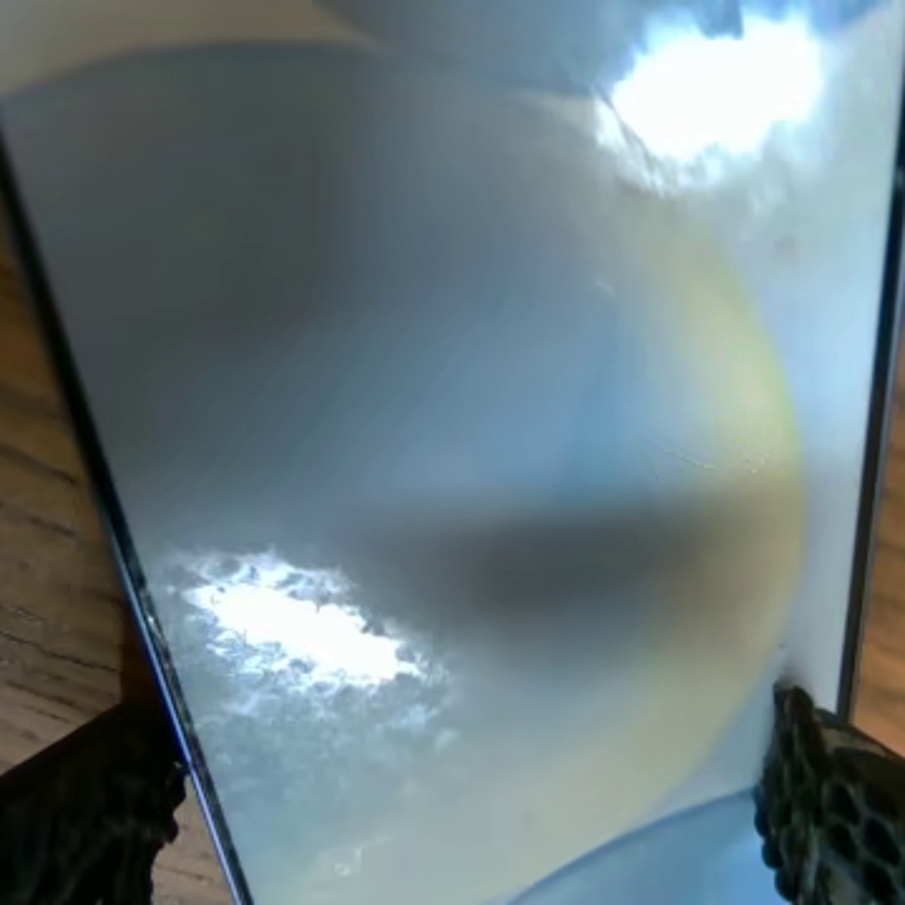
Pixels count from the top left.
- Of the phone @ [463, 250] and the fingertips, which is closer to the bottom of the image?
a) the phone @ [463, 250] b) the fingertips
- b) the fingertips
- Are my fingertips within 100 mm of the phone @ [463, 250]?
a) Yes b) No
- a) Yes
